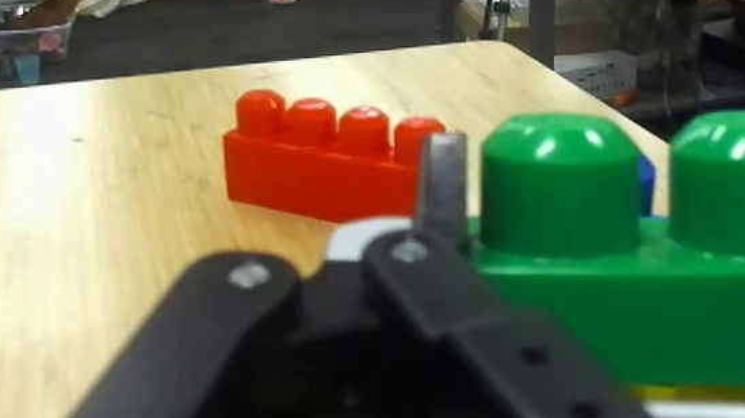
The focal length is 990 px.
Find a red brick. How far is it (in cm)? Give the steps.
Pixel: (318, 172)
Edge pixels: (319, 219), (336, 111)
Size in the image = √((336 − 319)² + (219 − 111)²) = 109 px
True size ≈ 5.8 cm
Depth = focal length × true size ÷ size in the image = 990 × 5.8 ÷ 109 = 52.7 cm
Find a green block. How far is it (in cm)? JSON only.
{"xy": [677, 321], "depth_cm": 14.6}
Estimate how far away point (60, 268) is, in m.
0.478
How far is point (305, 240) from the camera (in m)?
0.507
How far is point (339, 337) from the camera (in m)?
0.113
